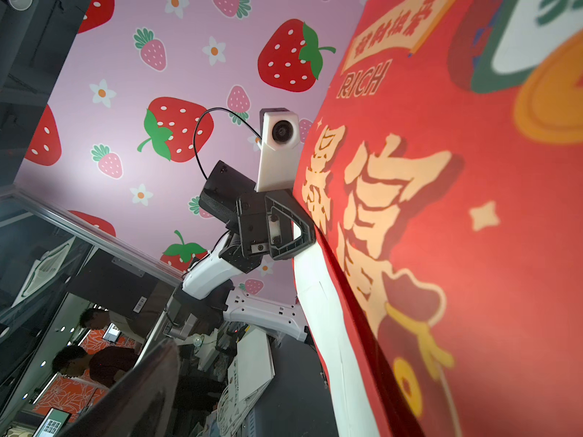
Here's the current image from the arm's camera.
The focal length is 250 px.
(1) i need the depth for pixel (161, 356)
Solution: 8.7 centimeters
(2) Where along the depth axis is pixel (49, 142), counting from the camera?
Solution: 63.8 centimeters
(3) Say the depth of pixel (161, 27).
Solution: 61.1 centimeters
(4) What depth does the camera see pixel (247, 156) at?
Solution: 74.3 centimeters
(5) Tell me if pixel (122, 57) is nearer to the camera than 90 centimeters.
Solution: yes
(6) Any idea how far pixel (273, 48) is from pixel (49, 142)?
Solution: 65.7 centimeters
